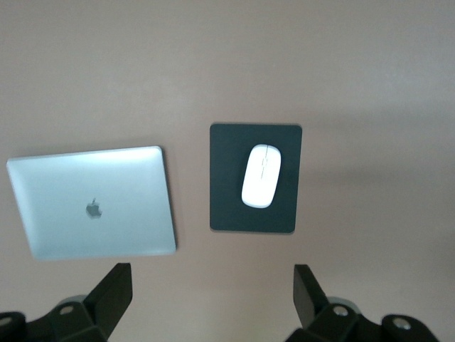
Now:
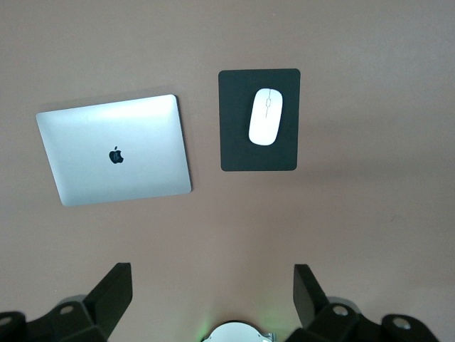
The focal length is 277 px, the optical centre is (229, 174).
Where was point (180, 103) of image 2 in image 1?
[166, 156]
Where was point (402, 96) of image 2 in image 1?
[416, 158]
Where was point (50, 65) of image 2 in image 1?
[23, 109]
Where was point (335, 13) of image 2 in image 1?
[344, 65]
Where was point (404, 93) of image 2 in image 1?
[420, 155]
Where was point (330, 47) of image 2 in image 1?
[336, 102]
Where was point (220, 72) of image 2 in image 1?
[212, 124]
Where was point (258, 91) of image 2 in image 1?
[254, 147]
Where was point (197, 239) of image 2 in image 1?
[181, 302]
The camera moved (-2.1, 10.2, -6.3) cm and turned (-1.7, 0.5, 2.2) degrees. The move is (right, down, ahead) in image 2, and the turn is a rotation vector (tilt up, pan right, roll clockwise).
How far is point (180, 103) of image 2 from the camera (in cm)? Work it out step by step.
In image 1: (166, 156)
Lens distortion: small
Without the rotation = (166, 156) rotated by (1.7, -0.5, -2.2) degrees = (163, 150)
Shift in y = 150 − 103 = 47 px
Pixels from centre = 150 − 174 = -24 px
Depth = (focal length × move down − pixels from centre × move ahead) ÷ shift = (277 × 10.2 − (-24) × (-6.3)) ÷ 47 = (2825.4 − 151.2) ÷ 47 = 2674.2 ÷ 47 = 56.9 cm
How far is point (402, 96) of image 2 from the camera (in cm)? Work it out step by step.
In image 1: (416, 158)
Lens distortion: small
Without the rotation = (416, 158) rotated by (1.7, -0.5, -2.2) degrees = (412, 143)
Shift in y = 143 − 96 = 47 px
Pixels from centre = 143 − 174 = -31 px
Depth = (focal length × move down − pixels from centre × move ahead) ÷ shift = (277 × 10.2 − (-31) × (-6.3)) ÷ 47 = (2825.4 − 195.3) ÷ 47 = 2630.1 ÷ 47 = 56.0 cm
